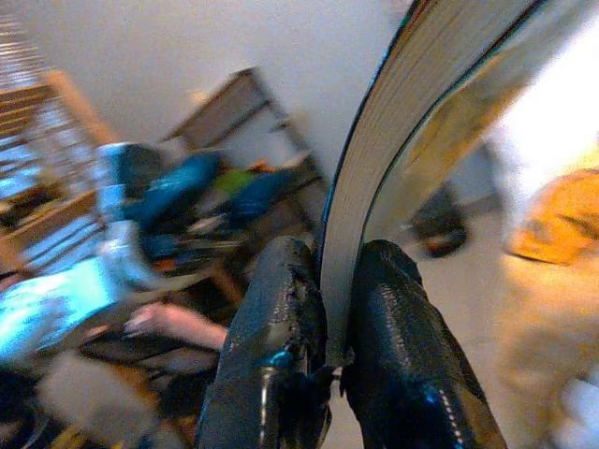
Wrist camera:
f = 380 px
**Less than 600 mm between the lens and the spot at pixel <40, 299>? Yes or no?**
yes

**How much distance separates the camera from the spot at pixel <375, 175>?**
Roughly 65 mm.

**Not the pixel distance, the real one: how far is the spot at pixel <110, 290> from the spot at pixel <141, 267>?**
I'd say 46 mm.

**Let me know the depth of the spot at pixel <141, 267>.**
It's roughly 257 mm from the lens.

**How far is the spot at pixel <110, 290> from me, looking through this camera?**
It's about 281 mm away.

**Which is the closer of the two, the spot at pixel <118, 244> or the spot at pixel <336, 326>?**
The spot at pixel <336, 326> is in front.

**Say the depth of the spot at pixel <343, 338>.**
That's 77 mm.

